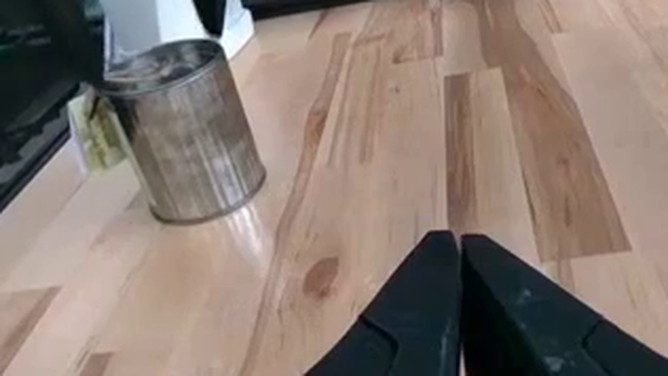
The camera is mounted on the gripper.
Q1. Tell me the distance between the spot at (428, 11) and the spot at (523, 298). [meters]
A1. 0.620 meters

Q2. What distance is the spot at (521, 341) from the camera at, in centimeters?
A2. 7.0 centimeters

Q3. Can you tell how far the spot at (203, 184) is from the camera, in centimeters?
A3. 41.8 centimeters

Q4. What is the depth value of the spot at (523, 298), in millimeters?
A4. 80 millimeters

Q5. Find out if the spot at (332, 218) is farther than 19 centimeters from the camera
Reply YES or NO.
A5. YES

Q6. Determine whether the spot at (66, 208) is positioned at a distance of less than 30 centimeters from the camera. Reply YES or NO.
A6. NO

